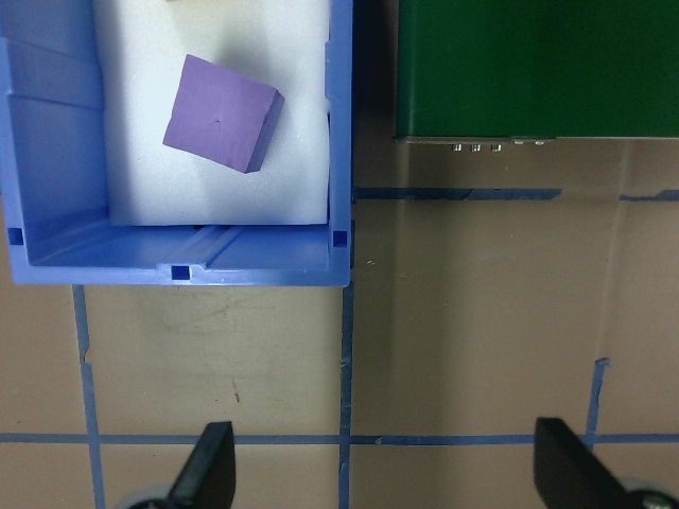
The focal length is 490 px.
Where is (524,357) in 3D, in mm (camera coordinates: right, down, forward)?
(171, 97, 463)

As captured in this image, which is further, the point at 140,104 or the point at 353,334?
the point at 353,334

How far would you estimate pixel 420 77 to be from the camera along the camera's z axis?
1.103 feet

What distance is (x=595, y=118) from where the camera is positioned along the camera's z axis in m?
0.342

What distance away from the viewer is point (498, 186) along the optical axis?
42.5 centimetres

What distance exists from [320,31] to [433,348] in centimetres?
28.9

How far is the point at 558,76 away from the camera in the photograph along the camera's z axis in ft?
1.101

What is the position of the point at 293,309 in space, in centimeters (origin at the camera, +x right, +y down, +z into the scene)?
(-4.6, 5.0, 45.0)

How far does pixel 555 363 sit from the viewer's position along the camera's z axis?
46.5cm

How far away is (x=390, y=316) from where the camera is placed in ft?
1.484

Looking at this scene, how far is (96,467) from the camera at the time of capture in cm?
48.7

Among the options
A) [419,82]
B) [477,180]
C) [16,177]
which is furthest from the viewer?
[477,180]

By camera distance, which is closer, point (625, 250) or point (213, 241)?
point (213, 241)

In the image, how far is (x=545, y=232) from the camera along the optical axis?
43.5 centimetres

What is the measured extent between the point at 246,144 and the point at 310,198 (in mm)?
81

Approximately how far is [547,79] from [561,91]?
0.043ft

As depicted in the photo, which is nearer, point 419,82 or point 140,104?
point 419,82

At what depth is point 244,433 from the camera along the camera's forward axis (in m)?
0.480

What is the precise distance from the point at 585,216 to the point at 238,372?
346mm

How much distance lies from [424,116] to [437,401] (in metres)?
0.274

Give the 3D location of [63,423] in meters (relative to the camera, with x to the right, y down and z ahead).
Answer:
(-0.273, 0.164, 0.476)

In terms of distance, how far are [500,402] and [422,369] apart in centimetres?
8.4

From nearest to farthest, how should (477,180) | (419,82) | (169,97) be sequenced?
(419,82) → (169,97) → (477,180)
